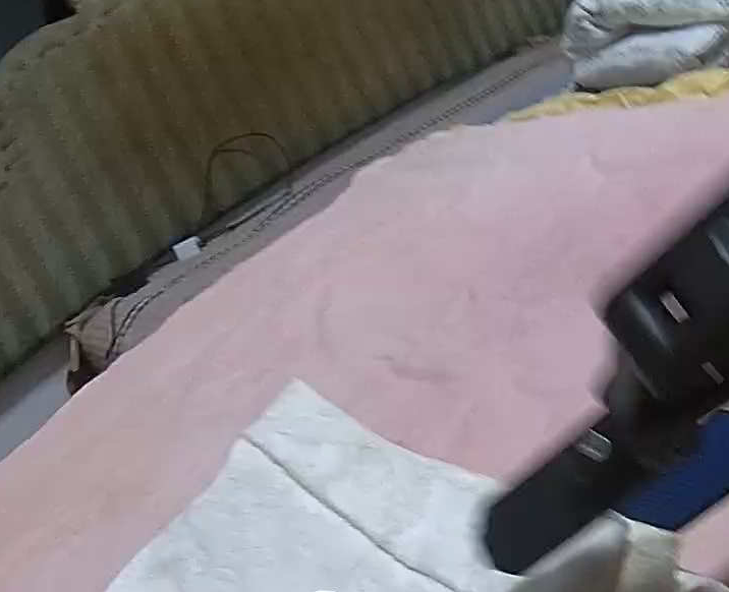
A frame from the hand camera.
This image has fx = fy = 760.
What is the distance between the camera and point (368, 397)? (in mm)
392

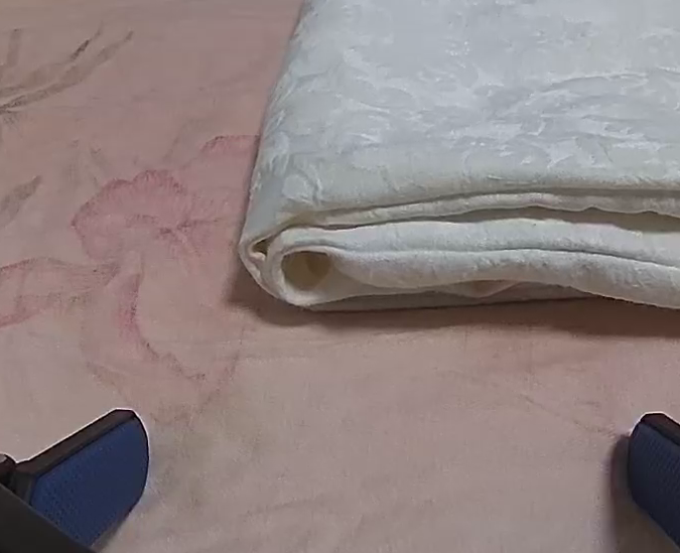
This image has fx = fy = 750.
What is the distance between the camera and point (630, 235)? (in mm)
150

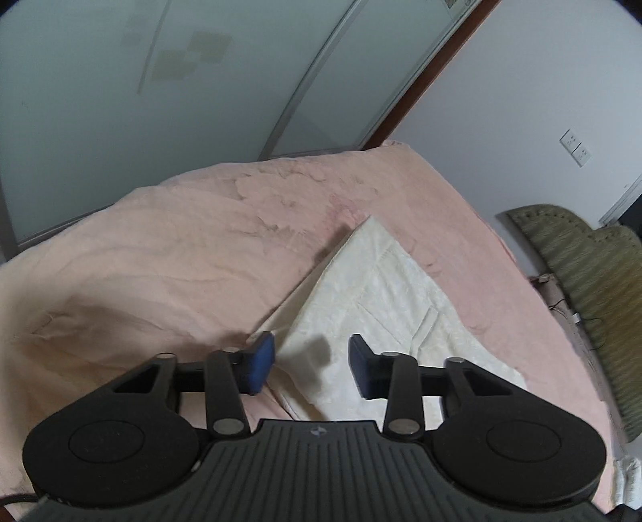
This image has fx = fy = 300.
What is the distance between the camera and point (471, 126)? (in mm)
1174

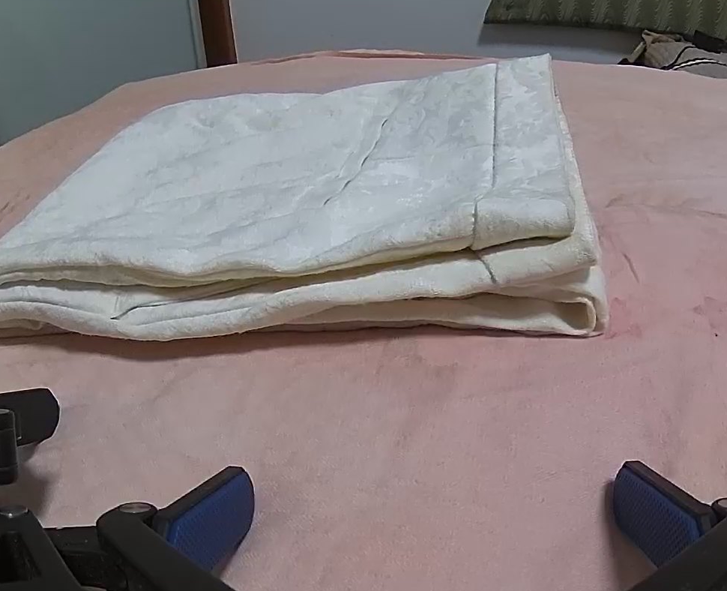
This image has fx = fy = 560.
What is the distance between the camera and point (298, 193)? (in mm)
243

